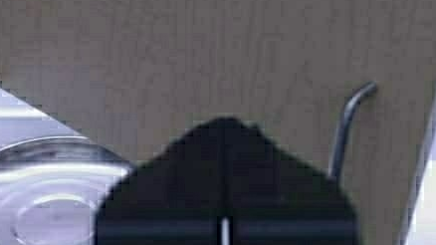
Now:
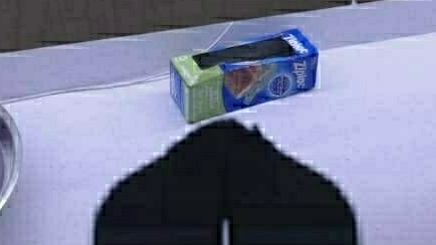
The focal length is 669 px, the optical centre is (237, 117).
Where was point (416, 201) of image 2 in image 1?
out of view
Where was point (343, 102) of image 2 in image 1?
[427, 212]
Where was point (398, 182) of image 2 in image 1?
out of view
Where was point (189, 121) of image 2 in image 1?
hidden
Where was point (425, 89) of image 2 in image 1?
out of view
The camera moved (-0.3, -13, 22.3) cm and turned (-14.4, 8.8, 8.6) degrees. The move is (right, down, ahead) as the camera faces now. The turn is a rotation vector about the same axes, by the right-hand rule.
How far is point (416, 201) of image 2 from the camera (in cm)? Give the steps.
Same point in image 1: out of view, so can't triangulate
Depth: about 71.5 cm
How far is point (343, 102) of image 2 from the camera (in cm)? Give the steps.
Same point in image 1: (427, 212)
Lens distortion: small
With the camera's turn undone = (427, 212) rotated by (14.4, -8.8, -8.6) degrees = (319, 22)
Disparity in y = 22 - 102 = -80 px
Pixels from centre = 22 - 117 = -95 px
Depth = (focal length * move down - pixels from centre * move ahead) / disparity = (669 * (-13) - (-95) * 22.3) / (-80) = (-8697 - (-2118.5)) / (-80) = -6578.5 / (-80) = 82.2 cm
